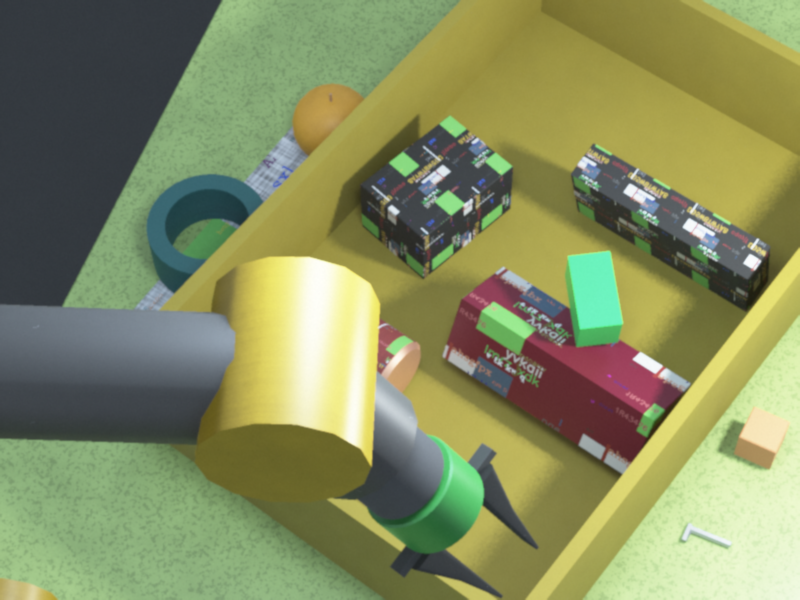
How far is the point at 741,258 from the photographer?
5.097 feet

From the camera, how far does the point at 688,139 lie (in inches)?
67.93

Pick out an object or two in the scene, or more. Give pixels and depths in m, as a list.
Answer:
- box (559, 373): 1.505 m
- hex key (703, 534): 1.507 m

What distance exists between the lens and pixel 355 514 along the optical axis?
4.577 ft

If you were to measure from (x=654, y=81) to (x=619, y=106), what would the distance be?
0.154 ft

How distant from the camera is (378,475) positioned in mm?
964

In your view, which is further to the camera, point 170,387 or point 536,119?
point 536,119

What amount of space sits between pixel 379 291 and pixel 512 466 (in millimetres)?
210

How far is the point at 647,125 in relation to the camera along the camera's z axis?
68.30 inches

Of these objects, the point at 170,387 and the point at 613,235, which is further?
the point at 613,235

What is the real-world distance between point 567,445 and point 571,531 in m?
0.080

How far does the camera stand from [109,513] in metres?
1.531

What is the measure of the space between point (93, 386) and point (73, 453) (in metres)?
0.672

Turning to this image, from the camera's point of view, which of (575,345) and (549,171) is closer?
(575,345)

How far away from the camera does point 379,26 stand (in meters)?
1.808

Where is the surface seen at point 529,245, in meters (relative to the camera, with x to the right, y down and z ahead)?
(0.118, -0.050, 1.664)

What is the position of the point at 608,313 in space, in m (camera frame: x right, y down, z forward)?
(0.170, 0.011, 1.484)

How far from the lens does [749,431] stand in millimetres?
1526
